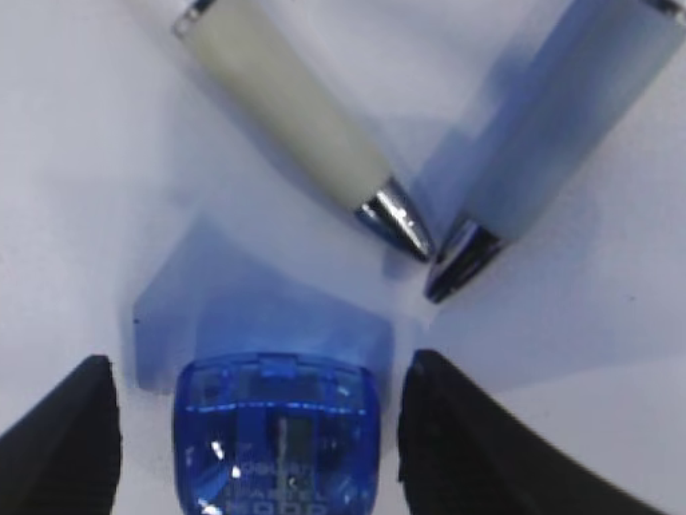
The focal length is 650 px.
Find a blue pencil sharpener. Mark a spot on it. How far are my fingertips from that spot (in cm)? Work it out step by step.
Where the fingertips would meet: pixel (254, 371), depth: about 12.1 cm
Blue pencil sharpener: pixel (277, 454), depth: about 11.4 cm
Forward = object depth - fingertip depth = 11.4 - 12.1 = -0.7 cm
Right of the fingertips: about 0.4 cm
Down from the fingertips: about 1.3 cm
Straight-line distance = sqrt(forward^2 + right^2 + down^2) = sqrt((-0.7)^2 + 0.4^2 + 1.3^2) = 1.5 cm
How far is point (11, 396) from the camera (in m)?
0.136
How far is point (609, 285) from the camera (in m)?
0.117
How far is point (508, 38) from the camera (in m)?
0.103
